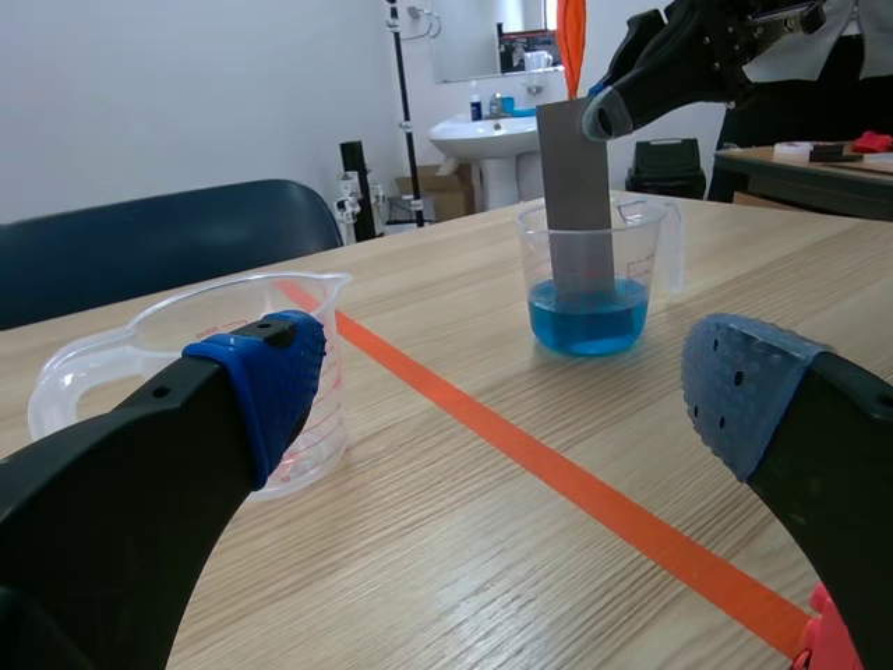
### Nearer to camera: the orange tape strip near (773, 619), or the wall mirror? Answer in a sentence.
The closer one is the orange tape strip.

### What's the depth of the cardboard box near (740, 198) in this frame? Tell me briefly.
Approximately 105.1 cm.

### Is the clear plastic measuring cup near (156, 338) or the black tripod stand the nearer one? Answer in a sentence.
The closer one is the clear plastic measuring cup.

